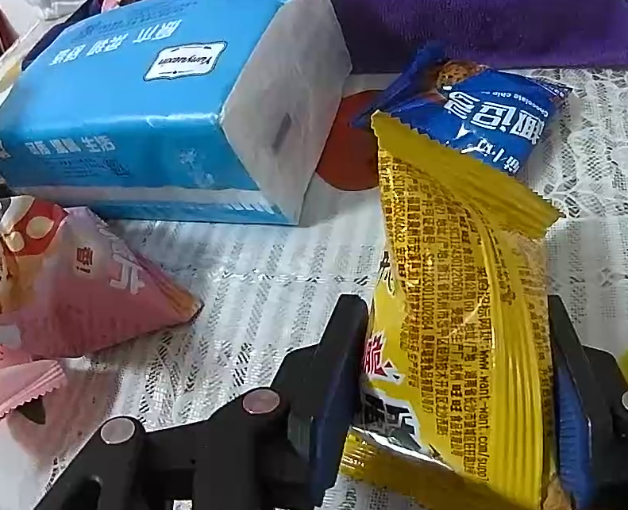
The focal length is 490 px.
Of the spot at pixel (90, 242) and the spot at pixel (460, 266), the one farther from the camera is the spot at pixel (90, 242).
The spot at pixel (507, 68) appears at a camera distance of 0.175 m.
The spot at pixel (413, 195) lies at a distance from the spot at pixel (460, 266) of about 0.016 m.
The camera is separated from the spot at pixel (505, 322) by 0.083 m.
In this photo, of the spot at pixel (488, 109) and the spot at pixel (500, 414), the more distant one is the spot at pixel (488, 109).
